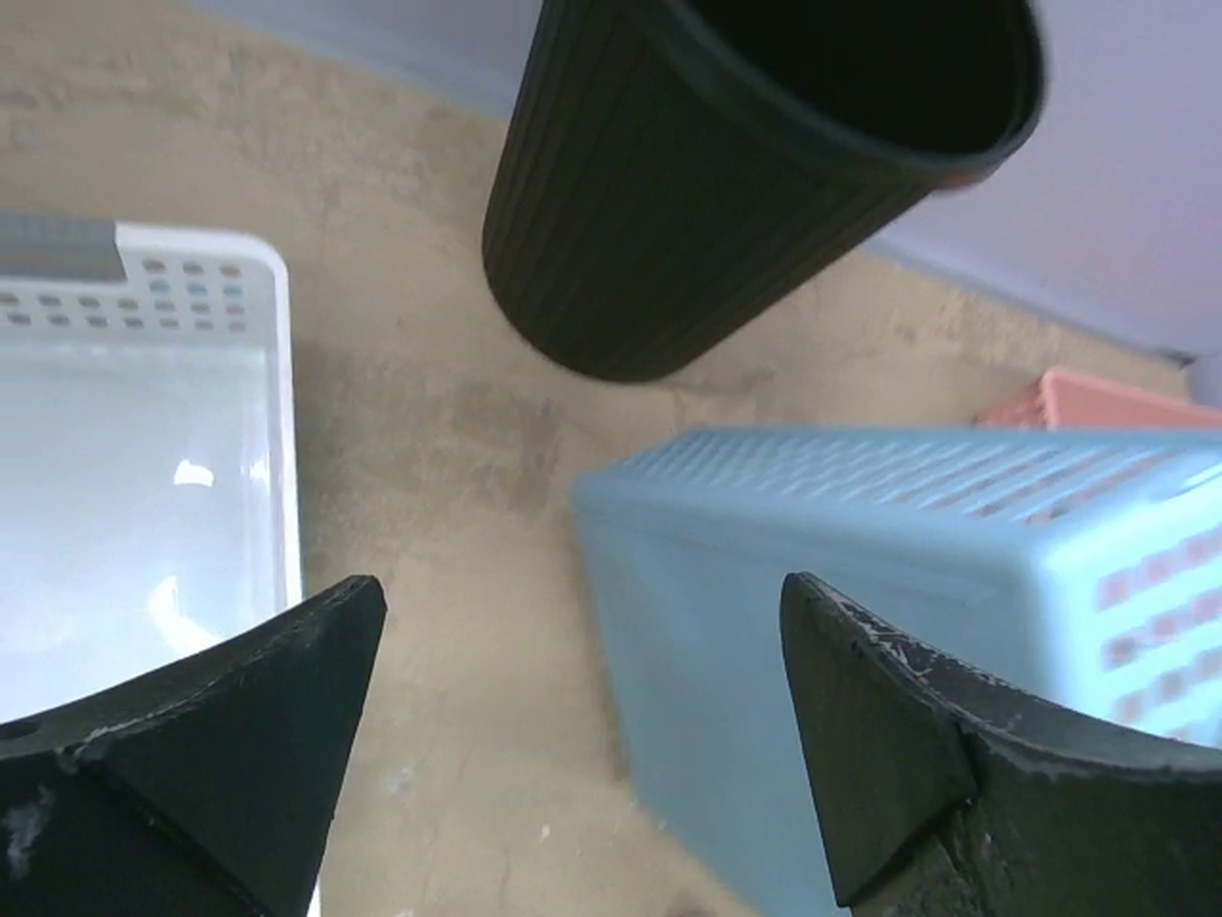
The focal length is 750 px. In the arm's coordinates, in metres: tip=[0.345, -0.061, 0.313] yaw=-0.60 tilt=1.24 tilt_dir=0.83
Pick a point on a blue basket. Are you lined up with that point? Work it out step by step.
Blue basket: at (1054, 558)
Going straight down, the gripper lands at: (391, 696)
Error right in the picture: about 0.115 m
Error up in the picture: about 0.013 m
Picture right, in the arm's axes = (cos(yaw), sin(yaw)) = (cos(-0.60), sin(-0.60)) = (0.825, -0.565)
Picture up, in the arm's axes = (-sin(yaw), cos(yaw)) = (0.565, 0.825)
Move = error right * picture right + error up * picture up = 0.115 * (0.825, -0.565) + 0.013 * (0.565, 0.825) = (0.102, -0.054) m
New position = tip + move = (0.345, -0.061) + (0.102, -0.054) = (0.447, -0.115) m
Distance to move = sqrt(0.102^2 + (-0.054)^2) = 0.115 m
Lined up (within 0.02 m)? 0.115 >= 0.02, so no
